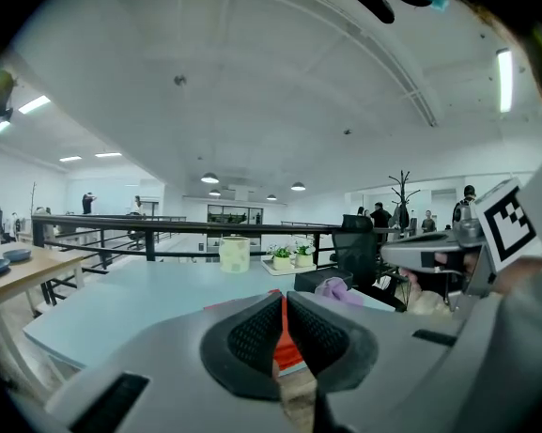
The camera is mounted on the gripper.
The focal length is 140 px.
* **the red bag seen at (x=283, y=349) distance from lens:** 23.9 cm.
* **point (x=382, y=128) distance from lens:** 258.0 cm.
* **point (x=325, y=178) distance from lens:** 474.1 cm.
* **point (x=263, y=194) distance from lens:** 668.0 cm.
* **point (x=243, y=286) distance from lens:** 59.5 cm.
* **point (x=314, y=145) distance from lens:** 382.8 cm.
